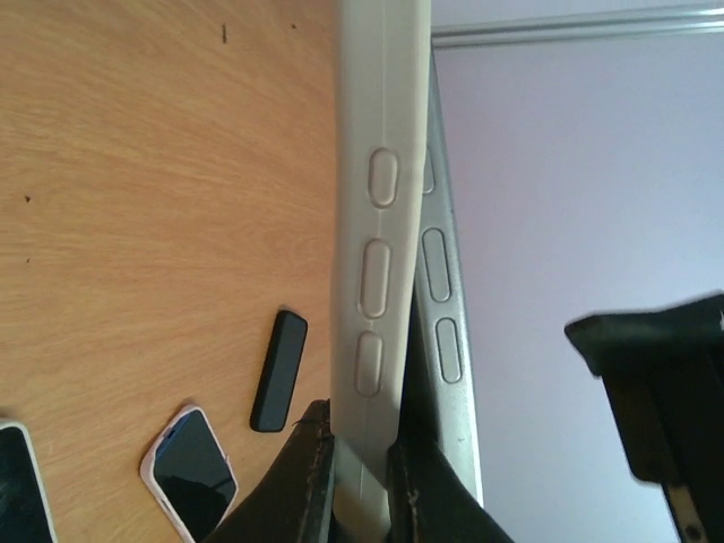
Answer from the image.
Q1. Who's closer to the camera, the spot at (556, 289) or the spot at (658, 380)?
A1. spot at (658, 380)

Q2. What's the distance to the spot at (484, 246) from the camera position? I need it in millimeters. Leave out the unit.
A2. 756

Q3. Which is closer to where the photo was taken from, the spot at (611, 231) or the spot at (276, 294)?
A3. spot at (276, 294)

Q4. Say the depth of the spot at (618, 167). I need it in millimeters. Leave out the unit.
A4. 690

